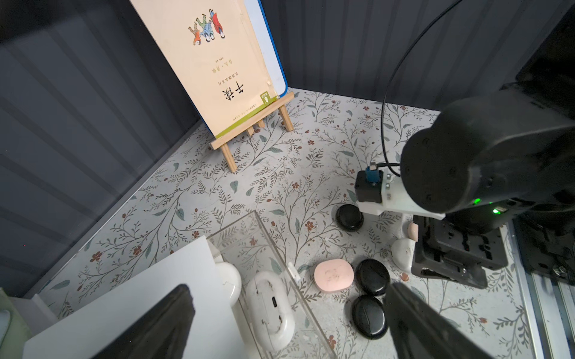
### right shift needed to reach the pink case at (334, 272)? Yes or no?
yes

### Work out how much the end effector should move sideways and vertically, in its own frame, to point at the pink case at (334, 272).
right by 6.8 centimetres and down by 15.9 centimetres

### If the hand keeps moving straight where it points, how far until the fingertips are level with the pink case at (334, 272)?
14.3 centimetres

